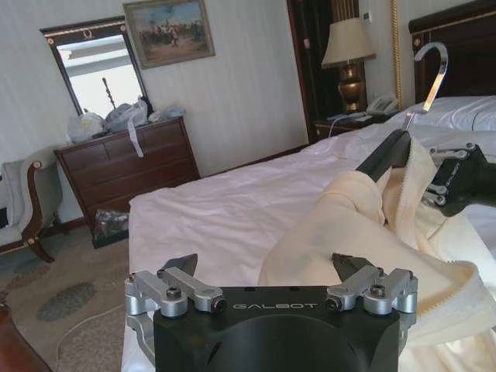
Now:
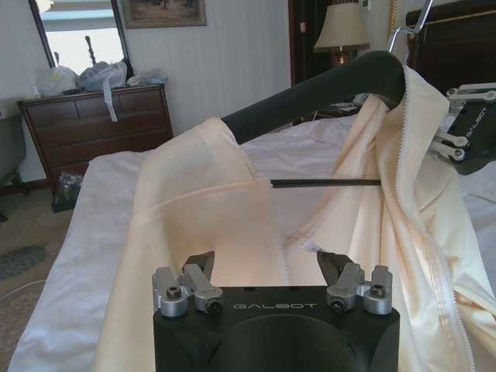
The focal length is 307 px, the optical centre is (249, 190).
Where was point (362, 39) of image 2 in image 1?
[368, 51]
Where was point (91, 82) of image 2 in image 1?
[116, 123]
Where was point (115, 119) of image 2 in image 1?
[141, 155]
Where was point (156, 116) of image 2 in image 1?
[179, 147]
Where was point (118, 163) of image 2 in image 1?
[159, 201]
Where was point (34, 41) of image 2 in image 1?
[62, 92]
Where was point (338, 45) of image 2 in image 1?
[345, 59]
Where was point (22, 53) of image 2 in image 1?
[53, 106]
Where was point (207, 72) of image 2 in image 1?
[220, 98]
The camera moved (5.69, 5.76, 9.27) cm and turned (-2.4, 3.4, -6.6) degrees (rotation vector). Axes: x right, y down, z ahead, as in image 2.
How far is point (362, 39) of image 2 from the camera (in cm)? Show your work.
Match in image 1: (368, 51)
Lens distortion: small
With the camera's turn undone = (368, 51) rotated by (2.4, -3.4, 6.6) degrees = (365, 52)
Disparity in y = 52 - 39 = 13 px
Pixels from centre = 52 - 190 = -138 px
Depth = (focal length * move down - pixels from centre * move ahead) / disparity = (307 * 5.76 - (-138) * 9.27) / 13 = (1768.32 - (-1279.26)) / 13 = 3047.58 / 13 = 234.4 cm
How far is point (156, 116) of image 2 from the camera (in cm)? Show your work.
Match in image 1: (179, 147)
Lens distortion: small
With the camera's turn undone = (179, 147) rotated by (2.4, -3.4, 6.6) degrees = (165, 124)
Disparity in x = 165 - 156 = 9 px, too small to triangulate
Depth: about 288.9 cm
